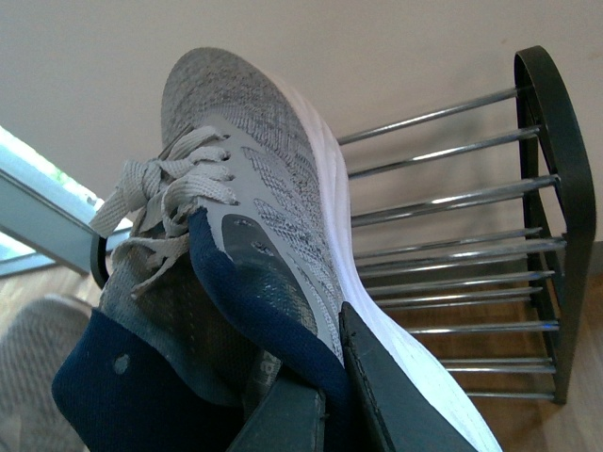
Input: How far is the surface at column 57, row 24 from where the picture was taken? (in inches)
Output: approximately 15.6 in
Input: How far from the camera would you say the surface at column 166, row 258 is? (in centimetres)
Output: approximately 10.7 cm
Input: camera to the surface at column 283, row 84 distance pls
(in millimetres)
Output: approximately 164 mm
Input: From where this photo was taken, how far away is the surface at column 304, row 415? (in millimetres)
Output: approximately 61 mm
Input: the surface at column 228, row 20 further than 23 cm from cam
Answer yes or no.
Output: yes
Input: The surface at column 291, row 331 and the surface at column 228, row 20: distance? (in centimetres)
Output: approximately 38.5 cm
